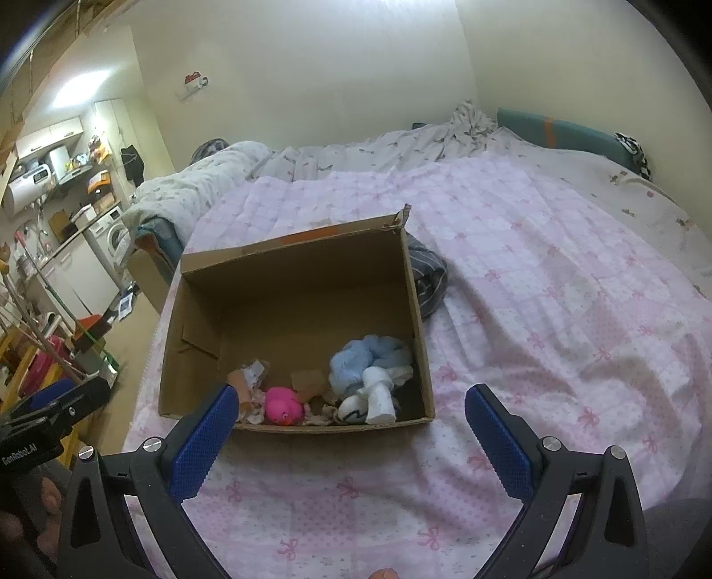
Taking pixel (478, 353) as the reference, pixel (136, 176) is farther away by 184.7 centimeters.
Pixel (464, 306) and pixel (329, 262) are 19.4 centimeters apart.
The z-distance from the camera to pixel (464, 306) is 35.7 centimeters.
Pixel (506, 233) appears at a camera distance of 44.3 centimeters.
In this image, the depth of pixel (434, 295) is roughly 35.4 centimeters.
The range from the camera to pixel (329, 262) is 30.1 centimeters.
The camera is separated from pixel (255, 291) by 34.9 centimeters.
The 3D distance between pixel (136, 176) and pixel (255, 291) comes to 336.8 centimeters.
